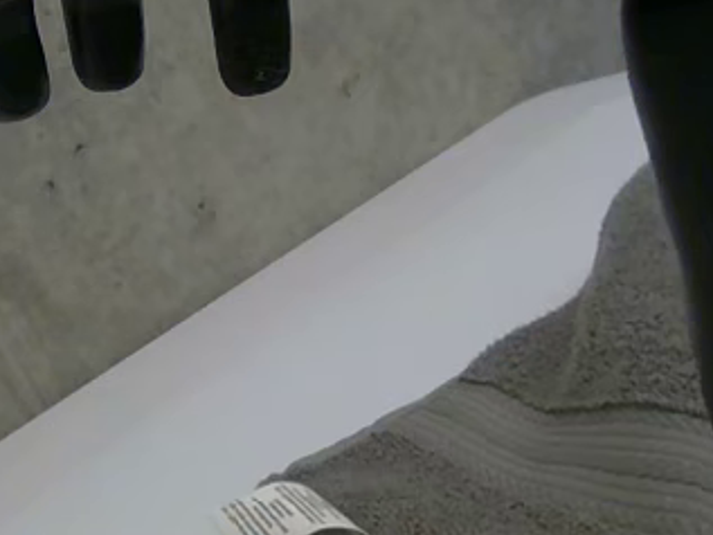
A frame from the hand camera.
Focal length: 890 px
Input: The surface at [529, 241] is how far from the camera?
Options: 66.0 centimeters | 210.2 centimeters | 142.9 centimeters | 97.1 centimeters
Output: 66.0 centimeters
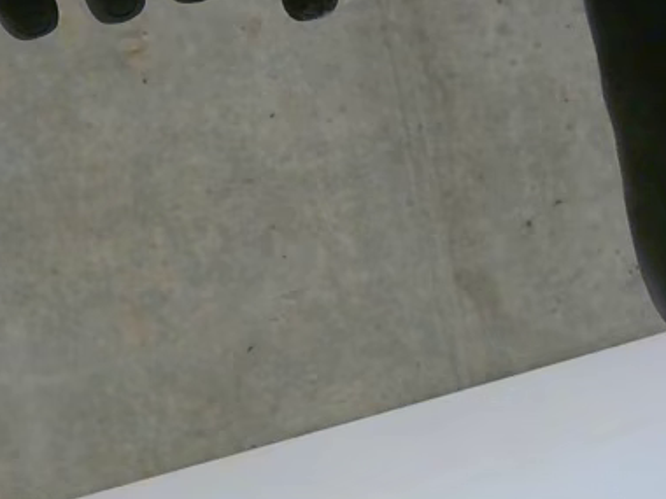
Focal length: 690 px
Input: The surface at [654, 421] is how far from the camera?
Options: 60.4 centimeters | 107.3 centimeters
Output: 60.4 centimeters
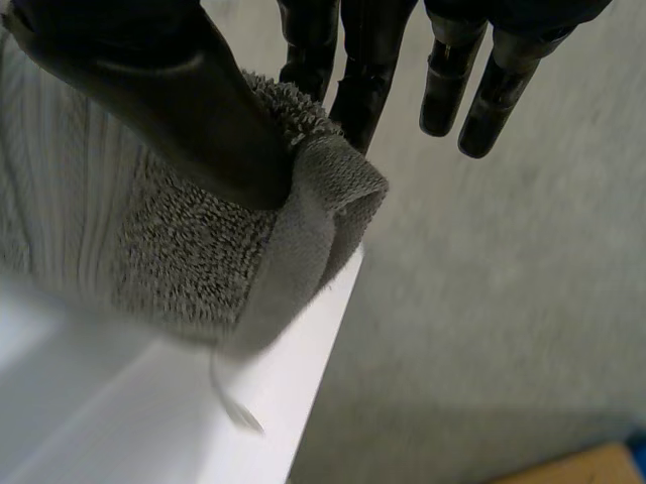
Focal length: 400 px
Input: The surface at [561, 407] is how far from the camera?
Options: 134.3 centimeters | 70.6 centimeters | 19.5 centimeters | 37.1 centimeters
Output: 70.6 centimeters
